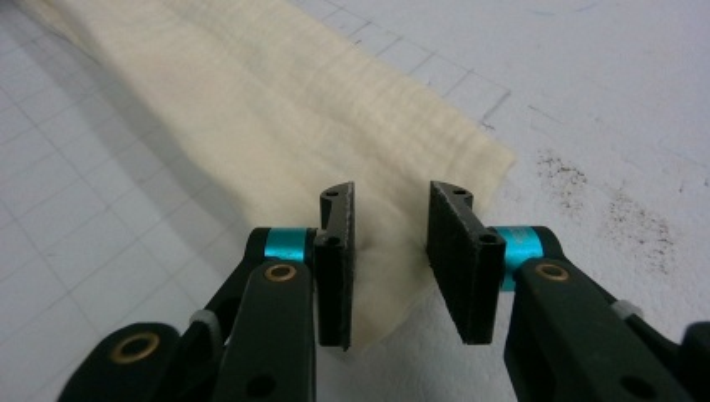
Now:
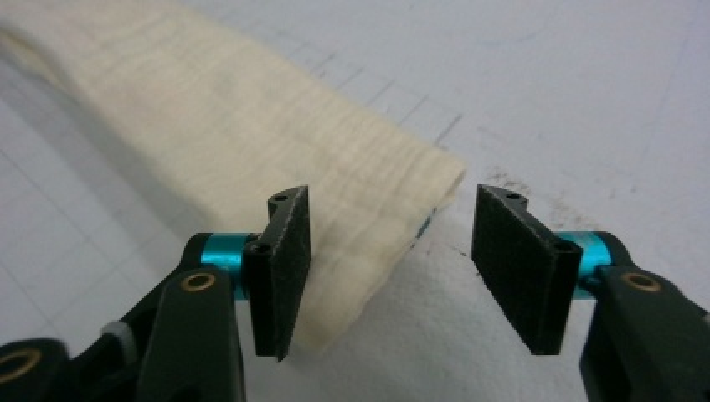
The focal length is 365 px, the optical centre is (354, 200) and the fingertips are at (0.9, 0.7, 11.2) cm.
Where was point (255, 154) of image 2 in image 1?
[291, 138]
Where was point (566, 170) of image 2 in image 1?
[629, 157]
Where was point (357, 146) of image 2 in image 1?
[397, 126]
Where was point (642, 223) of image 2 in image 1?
out of view
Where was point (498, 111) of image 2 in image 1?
[551, 89]
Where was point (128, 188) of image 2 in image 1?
[150, 156]
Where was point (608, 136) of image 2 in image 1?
[679, 121]
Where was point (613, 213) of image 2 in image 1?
[683, 208]
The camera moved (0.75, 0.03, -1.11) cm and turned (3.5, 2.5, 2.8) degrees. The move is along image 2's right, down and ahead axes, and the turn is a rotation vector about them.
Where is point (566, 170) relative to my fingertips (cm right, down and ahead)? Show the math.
Match in image 1: (629, 157)
Lens distortion: small
Corrected for the turn = (629, 157) rotated by (-3.5, -2.5, -2.8) degrees = (601, 168)
Disparity in x = 601 - 566 = 35 px
Pixels from centre = 601 - 354 = 247 px
Depth = (focal length * move right - pixels from centre * move ahead) / disparity = (365 * 0.75 - 247 * (-1.11)) / 35 = (273.75 - (-274.17)) / 35 = 547.92 / 35 = 15.7 cm
Right of the camera = (x - centre x) * depth / focal length = (566 - 354) * 15.7 / 365 = 9.1 cm
Down from the camera = (y - centre y) * depth / focal length = (170 - 200) * 15.7 / 365 = -1.3 cm
Offset = (right, down, depth) - fingertips = (9.1, -1.3, 15.7) - (0.9, 0.7, 11.2) = (8.2, -2.0, 4.5) cm
Would closing now pinch that exact spot? no
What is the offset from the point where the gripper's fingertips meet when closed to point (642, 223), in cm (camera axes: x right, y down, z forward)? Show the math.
Match in image 1: out of view, so can't triangulate
Estimated depth ≈ 13.7 cm
Right of the camera = (x - centre x) * depth / focal length = (642 - 354) * 13.7 / 365 = 10.8 cm
Down from the camera = (y - centre y) * depth / focal length = (223 - 200) * 13.7 / 365 = 0.9 cm
Offset = (right, down, depth) - fingertips = (10.8, 0.9, 13.7) - (0.9, 0.7, 11.2) = (9.9, 0.2, 2.5) cm
Would closing now pinch that exact spot? no
